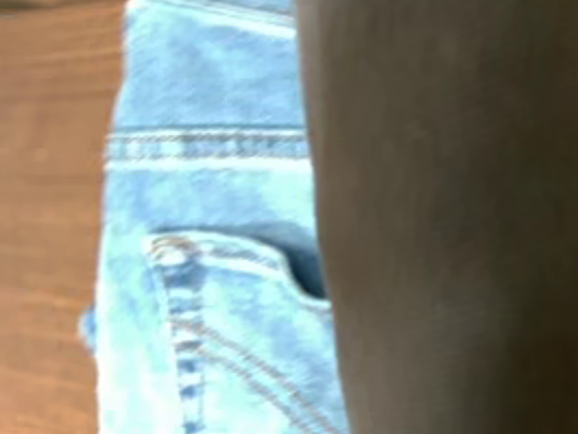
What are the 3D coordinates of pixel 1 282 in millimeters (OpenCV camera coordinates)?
(-157, 38, 436)

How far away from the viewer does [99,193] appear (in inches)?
15.61

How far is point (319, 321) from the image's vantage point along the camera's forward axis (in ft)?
0.795

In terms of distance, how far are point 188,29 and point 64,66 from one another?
0.640ft

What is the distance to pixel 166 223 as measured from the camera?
26.8 centimetres

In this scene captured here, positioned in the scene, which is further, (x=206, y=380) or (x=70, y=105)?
(x=70, y=105)

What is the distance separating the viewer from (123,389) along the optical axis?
0.280 meters

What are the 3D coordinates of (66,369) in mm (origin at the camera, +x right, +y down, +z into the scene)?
(-111, 79, 390)

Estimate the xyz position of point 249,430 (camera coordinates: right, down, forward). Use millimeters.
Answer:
(-13, 75, 253)

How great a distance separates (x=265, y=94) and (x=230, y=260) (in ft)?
0.192

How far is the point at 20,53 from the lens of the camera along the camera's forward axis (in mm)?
459

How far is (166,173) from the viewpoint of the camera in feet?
0.875

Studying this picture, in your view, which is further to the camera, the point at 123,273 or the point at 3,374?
the point at 3,374

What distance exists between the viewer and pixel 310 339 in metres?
0.244

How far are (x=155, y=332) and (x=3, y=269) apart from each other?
0.200m

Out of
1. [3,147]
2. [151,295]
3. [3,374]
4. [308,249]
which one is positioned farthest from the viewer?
[3,147]

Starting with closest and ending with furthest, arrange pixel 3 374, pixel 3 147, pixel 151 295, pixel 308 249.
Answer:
pixel 308 249
pixel 151 295
pixel 3 374
pixel 3 147

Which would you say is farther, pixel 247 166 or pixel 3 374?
pixel 3 374

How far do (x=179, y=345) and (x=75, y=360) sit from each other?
142 mm

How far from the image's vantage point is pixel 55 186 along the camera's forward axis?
42.0 cm

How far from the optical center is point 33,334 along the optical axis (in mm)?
410

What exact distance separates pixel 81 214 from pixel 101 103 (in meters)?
0.060

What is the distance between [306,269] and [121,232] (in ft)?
0.241
